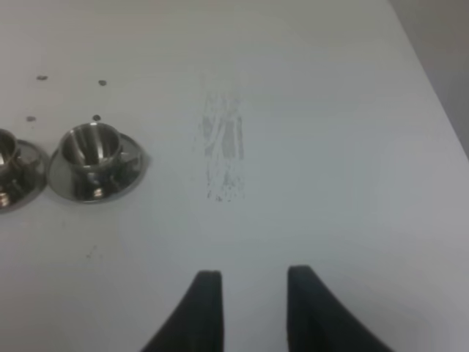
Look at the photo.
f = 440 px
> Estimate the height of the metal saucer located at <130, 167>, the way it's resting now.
2.0cm
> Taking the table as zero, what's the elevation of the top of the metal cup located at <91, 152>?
4.2cm
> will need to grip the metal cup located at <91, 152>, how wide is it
5.5cm
